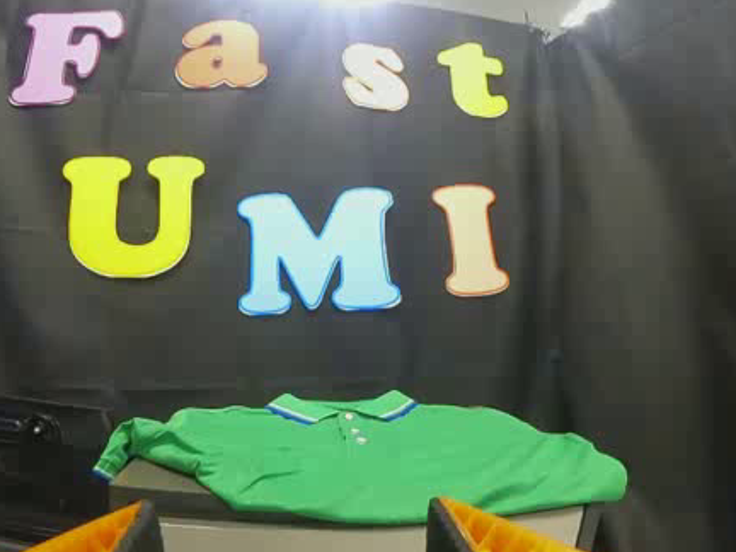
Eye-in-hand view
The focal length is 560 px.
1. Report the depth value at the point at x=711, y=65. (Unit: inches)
About 34.8in
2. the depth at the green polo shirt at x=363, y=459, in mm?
About 448mm
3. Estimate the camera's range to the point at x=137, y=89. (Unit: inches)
About 48.7in
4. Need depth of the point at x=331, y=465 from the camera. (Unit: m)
About 0.423m
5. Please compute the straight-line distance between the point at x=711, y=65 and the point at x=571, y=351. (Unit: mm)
About 770mm
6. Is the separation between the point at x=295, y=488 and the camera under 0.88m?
Yes
